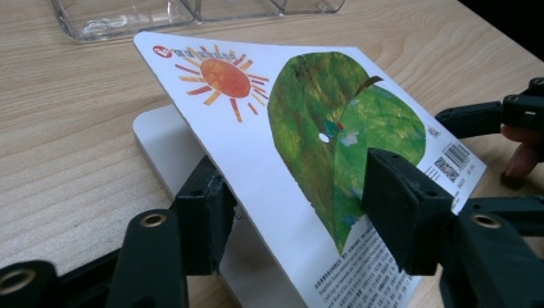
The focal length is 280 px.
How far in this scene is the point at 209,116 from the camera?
0.09 metres

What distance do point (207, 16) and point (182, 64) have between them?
13.0cm

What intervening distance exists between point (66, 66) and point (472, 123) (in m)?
0.26

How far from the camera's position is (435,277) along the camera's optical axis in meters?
0.13

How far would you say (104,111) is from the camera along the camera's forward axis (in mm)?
141

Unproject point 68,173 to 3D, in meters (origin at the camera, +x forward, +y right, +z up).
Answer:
(0.119, -0.087, -0.008)

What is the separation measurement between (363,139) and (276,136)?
6.6 centimetres

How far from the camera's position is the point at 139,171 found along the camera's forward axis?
129 millimetres

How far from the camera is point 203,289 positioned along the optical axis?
11.0 centimetres

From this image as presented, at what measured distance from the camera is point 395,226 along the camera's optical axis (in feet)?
0.26

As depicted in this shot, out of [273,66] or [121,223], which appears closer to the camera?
[121,223]

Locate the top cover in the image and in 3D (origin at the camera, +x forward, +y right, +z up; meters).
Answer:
[308, 128], at (0.114, 0.015, 0.010)

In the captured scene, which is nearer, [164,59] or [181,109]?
[181,109]

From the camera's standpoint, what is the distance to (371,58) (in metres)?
0.25

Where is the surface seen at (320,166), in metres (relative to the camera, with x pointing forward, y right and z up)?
(0.101, 0.017, -0.004)

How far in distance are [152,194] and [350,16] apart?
0.882 feet

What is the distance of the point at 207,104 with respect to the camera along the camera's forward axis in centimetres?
9.0

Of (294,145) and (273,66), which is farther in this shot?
(273,66)
